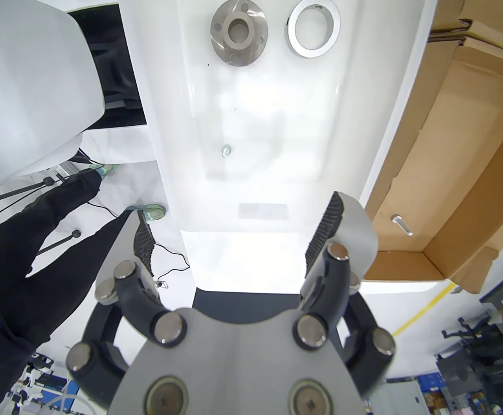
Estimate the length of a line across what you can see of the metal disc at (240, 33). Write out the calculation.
Actual span ≈ 5.6 cm
Edges: (210, 33), (267, 33)
Span in pixels = 267 - 210 = 57 px
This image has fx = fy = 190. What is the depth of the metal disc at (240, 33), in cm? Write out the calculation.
Depth = focal length * actual span / span in pixels = 190 * 5.6 / 57 = 18.7 cm
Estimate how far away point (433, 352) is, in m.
2.83
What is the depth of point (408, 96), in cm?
12.8
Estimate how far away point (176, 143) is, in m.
0.25
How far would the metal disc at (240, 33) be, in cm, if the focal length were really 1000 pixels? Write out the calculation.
Depth = focal length * actual span / span in pixels = 1000 * 5.6 / 57 = 98.2 cm
